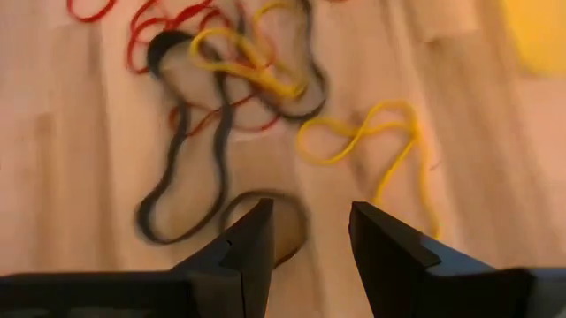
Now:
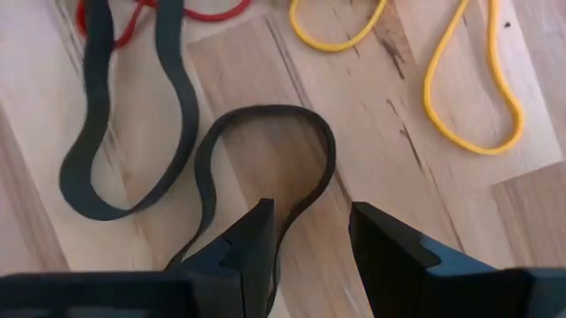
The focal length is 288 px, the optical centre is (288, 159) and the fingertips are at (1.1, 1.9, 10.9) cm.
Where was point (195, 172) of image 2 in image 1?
[218, 228]
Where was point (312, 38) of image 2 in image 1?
[308, 153]
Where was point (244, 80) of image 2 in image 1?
[261, 172]
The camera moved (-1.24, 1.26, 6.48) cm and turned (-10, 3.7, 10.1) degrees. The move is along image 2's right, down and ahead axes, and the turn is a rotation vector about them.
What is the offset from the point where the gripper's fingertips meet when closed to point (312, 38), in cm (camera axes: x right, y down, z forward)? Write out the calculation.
Match in image 1: (308, 153)
Lens distortion: small
Without the rotation = (308, 153) rotated by (10, -3.7, -10.1) degrees = (284, 100)
Shift in y = 100 - 38 = 62 px
Pixels from centre = 100 - 159 = -59 px
Depth = (focal length * move down - pixels from centre * move ahead) / shift = (288 * 1.26 - (-59) * 6.48) / 62 = (362.88 - (-382.32)) / 62 = 745.2 / 62 = 12.0 cm
Right of the camera = (x - centre x) * depth / focal length = (312 - 288) * 12.0 / 288 = 1.0 cm
Down from the camera = (y - centre y) * depth / focal length = (38 - 159) * 12.0 / 288 = -5.0 cm
From the fingertips = (right, down, depth) - fingertips = (1.0, -5.0, 12.0) - (1.1, 1.9, 10.9) = (-0.1, -6.9, 1.1) cm
Between the fingers? no
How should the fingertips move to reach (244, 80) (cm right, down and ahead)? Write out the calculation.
Match in image 1: (261, 172)
Lens distortion: small
Without the rotation = (261, 172) rotated by (10, -3.7, -10.1) degrees = (240, 128)
Shift in y = 128 - 80 = 48 px
Pixels from centre = 128 - 159 = -31 px
Depth = (focal length * move down - pixels from centre * move ahead) / shift = (288 * 1.26 - (-31) * 6.48) / 48 = (362.88 - (-200.88)) / 48 = 563.76 / 48 = 11.7 cm
Right of the camera = (x - centre x) * depth / focal length = (244 - 288) * 11.7 / 288 = -1.8 cm
Down from the camera = (y - centre y) * depth / focal length = (80 - 159) * 11.7 / 288 = -3.2 cm
From the fingertips = (right, down, depth) - fingertips = (-1.8, -3.2, 11.7) - (1.1, 1.9, 10.9) = (-2.9, -5.1, 0.8) cm
Between the fingers? no
